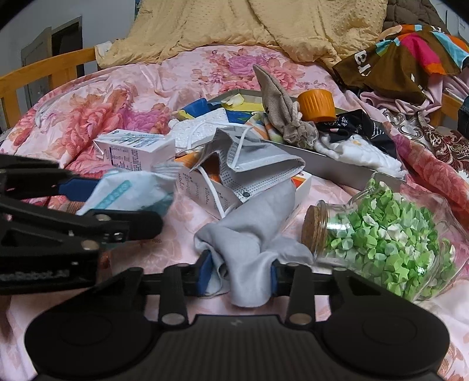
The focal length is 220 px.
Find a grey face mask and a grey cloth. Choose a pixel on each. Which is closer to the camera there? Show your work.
Grey face mask: pixel (253, 164), depth ≈ 17.1 cm
Grey cloth: pixel (300, 132), depth ≈ 24.3 cm
Compare the depths: 17.1 < 24.3
Closer to the camera: grey face mask
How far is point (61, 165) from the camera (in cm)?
21.4
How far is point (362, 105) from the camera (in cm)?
46.9
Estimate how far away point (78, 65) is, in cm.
47.2
